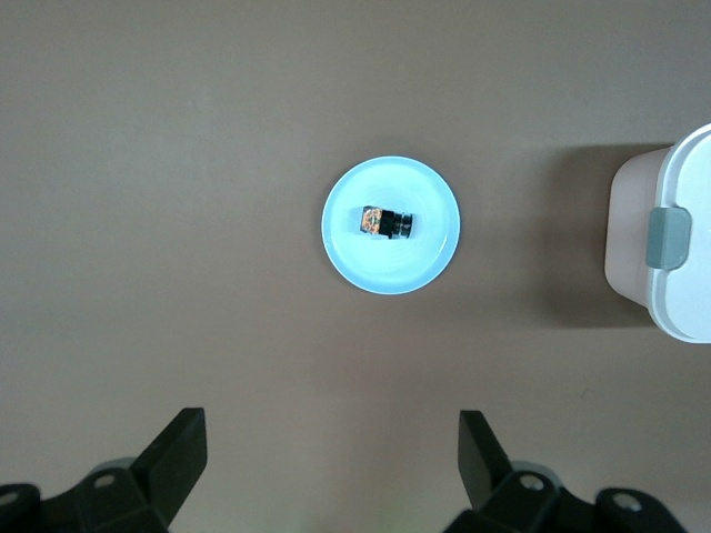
nearest to cam (the spot at pixel (467, 301)|the spot at pixel (682, 232)):
the spot at pixel (682, 232)
the spot at pixel (443, 428) depth from viewpoint:
25.7 inches
the spot at pixel (682, 232) distance from the spot at pixel (443, 428):
16.0 inches
the spot at pixel (353, 153) → the spot at pixel (429, 52) length:
6.4 inches
camera-to-spot at pixel (454, 161) distance:
23.0 inches
the spot at pixel (429, 52) depth value:
22.0 inches
depth at the spot at pixel (353, 153):
22.9 inches
